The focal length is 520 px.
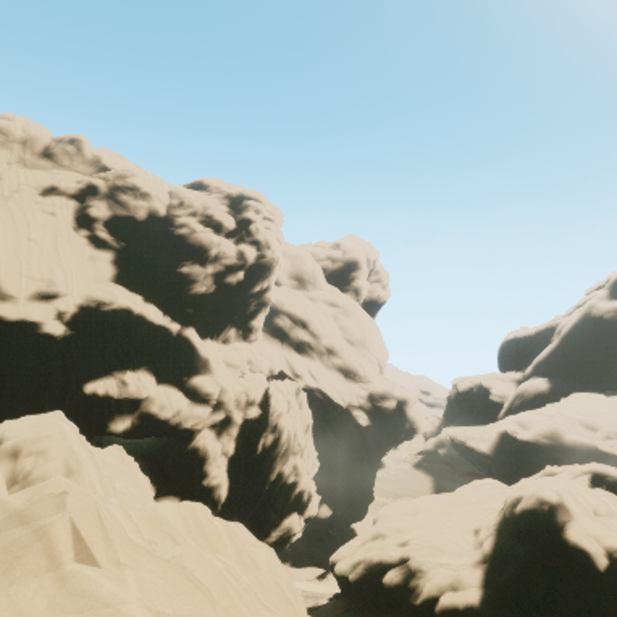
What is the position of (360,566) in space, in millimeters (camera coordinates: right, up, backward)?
(4173, -19145, -40142)

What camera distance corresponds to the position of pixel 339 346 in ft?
246

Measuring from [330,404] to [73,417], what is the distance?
32925mm

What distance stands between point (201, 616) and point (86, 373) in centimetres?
4005

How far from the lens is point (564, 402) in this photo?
76.0 m

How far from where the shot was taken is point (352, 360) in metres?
73.4

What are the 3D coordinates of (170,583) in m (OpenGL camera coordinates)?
(-1.14, -2.32, -4.75)

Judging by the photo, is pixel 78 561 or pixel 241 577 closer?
pixel 78 561

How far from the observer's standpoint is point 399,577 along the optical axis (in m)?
35.7

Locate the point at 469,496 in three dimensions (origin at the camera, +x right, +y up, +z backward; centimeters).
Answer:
(1459, -1671, -4643)

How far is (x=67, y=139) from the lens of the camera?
5299 centimetres

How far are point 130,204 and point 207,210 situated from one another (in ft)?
23.7

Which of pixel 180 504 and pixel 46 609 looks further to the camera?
pixel 180 504

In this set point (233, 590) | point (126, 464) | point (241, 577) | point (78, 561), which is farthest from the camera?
point (126, 464)

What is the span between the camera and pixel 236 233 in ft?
174

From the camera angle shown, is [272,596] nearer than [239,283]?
Yes

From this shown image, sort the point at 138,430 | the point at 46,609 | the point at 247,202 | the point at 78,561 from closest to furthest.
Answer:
the point at 46,609
the point at 78,561
the point at 138,430
the point at 247,202

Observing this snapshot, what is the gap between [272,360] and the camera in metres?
52.3

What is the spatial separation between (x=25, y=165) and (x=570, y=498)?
52538 millimetres

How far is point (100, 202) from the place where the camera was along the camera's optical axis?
49.6 m

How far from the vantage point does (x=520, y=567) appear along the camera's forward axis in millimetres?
31551

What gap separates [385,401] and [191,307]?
3283 centimetres

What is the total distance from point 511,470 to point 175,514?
65.9 meters
